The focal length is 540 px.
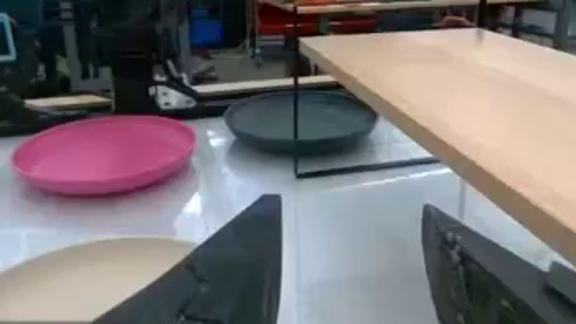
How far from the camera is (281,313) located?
1.233 ft

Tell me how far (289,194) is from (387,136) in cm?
20.0

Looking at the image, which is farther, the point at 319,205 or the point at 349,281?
the point at 319,205

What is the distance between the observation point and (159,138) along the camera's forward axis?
639mm

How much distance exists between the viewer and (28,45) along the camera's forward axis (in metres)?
2.475

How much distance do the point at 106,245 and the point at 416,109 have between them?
0.893 feet

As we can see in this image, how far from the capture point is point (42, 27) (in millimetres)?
2492

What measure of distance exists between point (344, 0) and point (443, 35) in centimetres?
283.1

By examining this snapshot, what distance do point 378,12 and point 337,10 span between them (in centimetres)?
25.1

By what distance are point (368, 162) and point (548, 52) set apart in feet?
0.741

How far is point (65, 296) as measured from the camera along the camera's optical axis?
0.393m

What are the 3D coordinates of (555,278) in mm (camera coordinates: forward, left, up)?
(70, -35, -15)

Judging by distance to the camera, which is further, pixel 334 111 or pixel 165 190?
pixel 334 111

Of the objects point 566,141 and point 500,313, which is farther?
point 566,141

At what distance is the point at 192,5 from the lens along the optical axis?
57.7 cm

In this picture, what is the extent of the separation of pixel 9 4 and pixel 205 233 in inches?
92.48

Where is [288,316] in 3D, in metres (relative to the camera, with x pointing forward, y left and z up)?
(0.374, 0.000, -0.105)

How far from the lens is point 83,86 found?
9.102 ft

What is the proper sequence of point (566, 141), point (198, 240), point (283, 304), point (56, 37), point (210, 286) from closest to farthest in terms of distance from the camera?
point (210, 286) → point (566, 141) → point (283, 304) → point (198, 240) → point (56, 37)

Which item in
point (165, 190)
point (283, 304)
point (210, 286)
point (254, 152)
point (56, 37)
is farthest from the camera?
point (56, 37)

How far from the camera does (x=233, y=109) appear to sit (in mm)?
699

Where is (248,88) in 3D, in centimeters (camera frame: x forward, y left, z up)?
(82.6, 6.2, 11.5)

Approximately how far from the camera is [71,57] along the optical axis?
8.726ft
